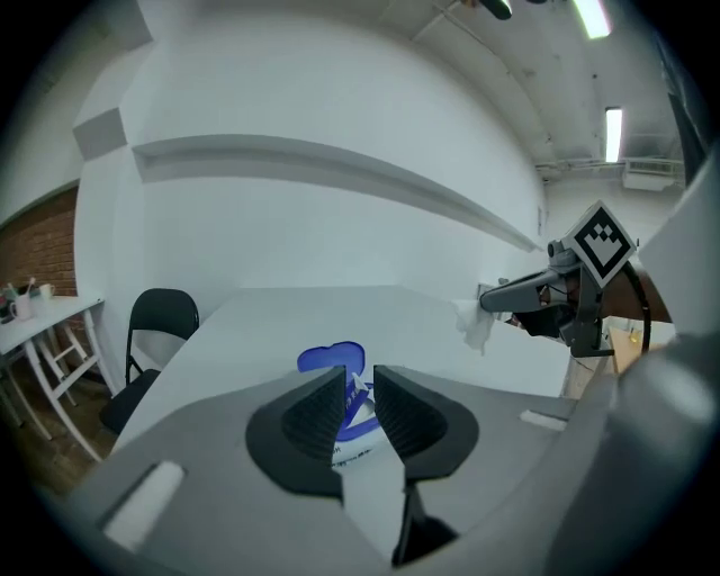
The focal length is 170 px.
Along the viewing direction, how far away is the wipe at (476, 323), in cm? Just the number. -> 20.0
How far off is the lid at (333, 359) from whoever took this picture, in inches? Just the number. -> 8.9
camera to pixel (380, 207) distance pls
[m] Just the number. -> 0.984
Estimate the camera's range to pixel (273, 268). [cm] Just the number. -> 80.6
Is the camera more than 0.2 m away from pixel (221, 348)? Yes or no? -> yes
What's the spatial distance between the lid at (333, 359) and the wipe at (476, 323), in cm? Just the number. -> 20.4
